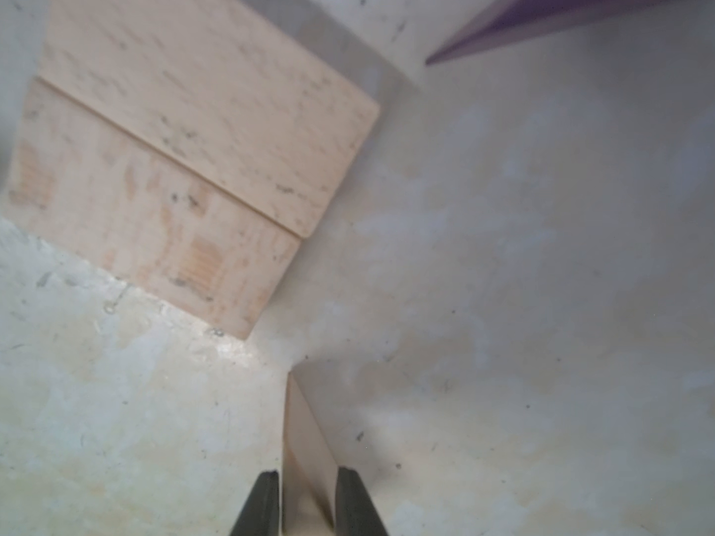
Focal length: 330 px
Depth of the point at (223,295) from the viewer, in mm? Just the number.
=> 75
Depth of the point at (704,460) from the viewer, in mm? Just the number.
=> 141
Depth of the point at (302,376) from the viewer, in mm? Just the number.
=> 104
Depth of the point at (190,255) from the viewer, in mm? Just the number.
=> 71
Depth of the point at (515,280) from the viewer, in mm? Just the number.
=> 102
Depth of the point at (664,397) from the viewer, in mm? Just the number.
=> 127
